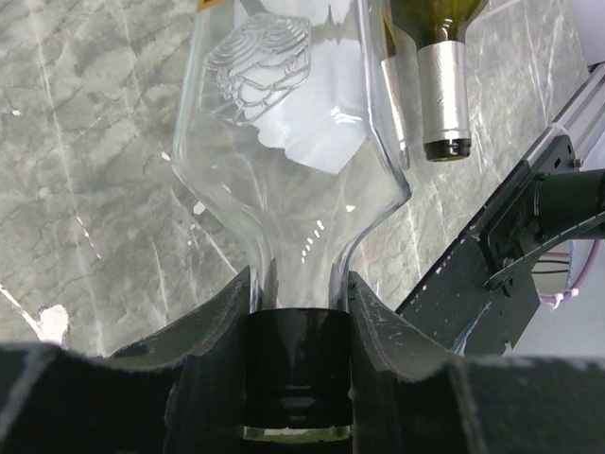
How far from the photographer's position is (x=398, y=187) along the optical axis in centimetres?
11.8

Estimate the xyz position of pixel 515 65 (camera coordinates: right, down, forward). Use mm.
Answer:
(208, -157, 386)

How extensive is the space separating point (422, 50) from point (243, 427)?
22.9 cm

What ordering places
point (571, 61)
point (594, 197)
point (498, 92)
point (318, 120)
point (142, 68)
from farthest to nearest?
point (571, 61) > point (498, 92) > point (594, 197) > point (142, 68) > point (318, 120)

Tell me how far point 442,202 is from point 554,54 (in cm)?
26.9

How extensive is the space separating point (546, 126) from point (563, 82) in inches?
2.85

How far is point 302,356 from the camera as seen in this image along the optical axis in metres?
0.105

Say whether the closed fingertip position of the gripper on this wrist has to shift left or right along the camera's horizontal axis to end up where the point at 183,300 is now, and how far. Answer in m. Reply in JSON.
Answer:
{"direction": "left", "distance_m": 0.058}

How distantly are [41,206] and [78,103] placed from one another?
0.046 metres

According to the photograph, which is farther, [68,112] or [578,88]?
[578,88]

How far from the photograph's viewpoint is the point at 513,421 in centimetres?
3.0

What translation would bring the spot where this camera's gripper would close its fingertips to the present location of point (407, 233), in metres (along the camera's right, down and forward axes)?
(0.075, -0.014, 0.141)

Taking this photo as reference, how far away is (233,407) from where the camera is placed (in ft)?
0.328

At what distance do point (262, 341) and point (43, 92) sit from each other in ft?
0.466

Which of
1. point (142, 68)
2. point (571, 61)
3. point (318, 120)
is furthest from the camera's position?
point (571, 61)

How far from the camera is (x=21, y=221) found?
0.543 ft

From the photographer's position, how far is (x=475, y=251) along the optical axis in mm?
336

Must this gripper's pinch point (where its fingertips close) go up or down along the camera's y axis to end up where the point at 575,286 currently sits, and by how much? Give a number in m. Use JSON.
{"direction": "down", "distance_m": 0.046}

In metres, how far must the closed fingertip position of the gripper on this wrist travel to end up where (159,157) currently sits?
0.097

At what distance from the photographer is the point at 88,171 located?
179 millimetres

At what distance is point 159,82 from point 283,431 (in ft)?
0.542

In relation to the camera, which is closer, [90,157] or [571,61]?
[90,157]

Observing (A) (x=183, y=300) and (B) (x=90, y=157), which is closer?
(B) (x=90, y=157)

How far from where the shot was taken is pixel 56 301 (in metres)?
0.171

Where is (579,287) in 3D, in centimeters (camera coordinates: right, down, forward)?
(30.7, 6.7, 43.3)

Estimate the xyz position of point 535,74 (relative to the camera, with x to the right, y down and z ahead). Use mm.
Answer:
(242, -158, 409)

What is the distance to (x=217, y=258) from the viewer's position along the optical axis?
21.1 centimetres
